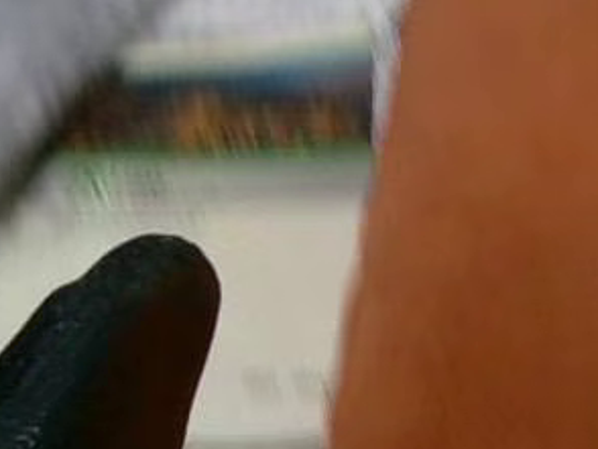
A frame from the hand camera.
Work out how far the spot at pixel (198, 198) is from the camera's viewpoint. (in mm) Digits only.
468
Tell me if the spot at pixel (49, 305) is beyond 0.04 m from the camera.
yes
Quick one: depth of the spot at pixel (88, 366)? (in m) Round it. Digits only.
0.07
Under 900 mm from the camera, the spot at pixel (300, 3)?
yes
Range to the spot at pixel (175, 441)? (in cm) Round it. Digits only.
9
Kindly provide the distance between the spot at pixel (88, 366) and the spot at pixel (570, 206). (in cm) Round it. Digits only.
26
